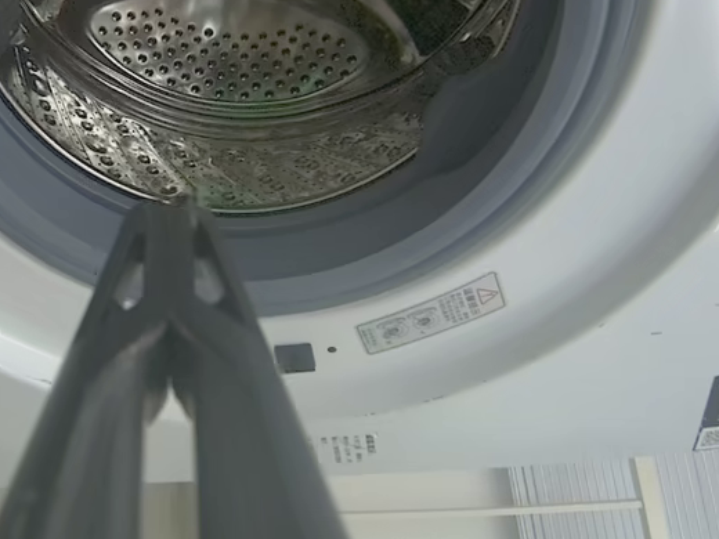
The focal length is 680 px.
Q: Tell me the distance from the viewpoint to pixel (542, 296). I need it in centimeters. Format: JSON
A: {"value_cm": 41.2}
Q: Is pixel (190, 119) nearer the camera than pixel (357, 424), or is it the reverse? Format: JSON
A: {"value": "pixel (357, 424)"}
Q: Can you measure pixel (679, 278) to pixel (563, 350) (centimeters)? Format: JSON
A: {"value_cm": 6.8}
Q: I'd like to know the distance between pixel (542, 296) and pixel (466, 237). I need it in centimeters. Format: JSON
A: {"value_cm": 6.0}
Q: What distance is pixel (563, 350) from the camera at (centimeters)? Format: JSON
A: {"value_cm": 41.5}
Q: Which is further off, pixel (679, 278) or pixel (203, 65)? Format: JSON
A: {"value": "pixel (203, 65)"}
